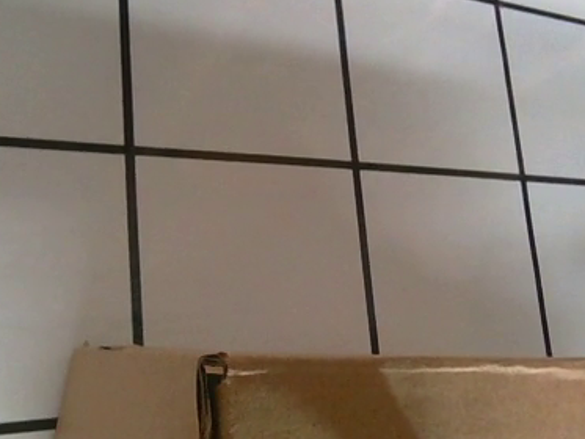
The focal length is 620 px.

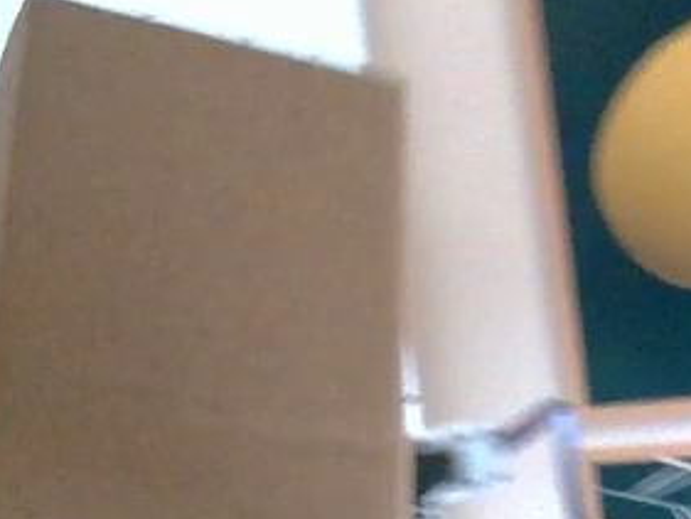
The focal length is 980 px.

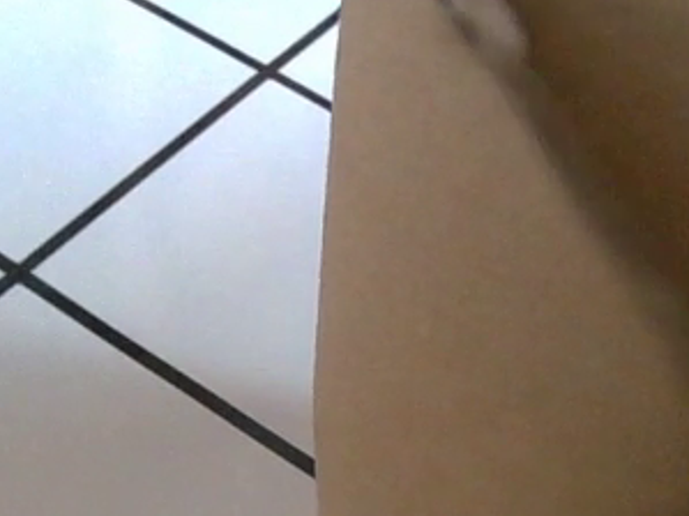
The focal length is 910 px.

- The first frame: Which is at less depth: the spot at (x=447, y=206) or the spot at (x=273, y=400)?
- The spot at (x=273, y=400) is closer.
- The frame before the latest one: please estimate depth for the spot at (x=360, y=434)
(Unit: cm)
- It's roughly 12.3 cm from the lens.
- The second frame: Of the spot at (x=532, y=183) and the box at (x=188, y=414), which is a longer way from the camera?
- The spot at (x=532, y=183), I'd say.
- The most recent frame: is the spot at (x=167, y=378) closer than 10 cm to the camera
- No
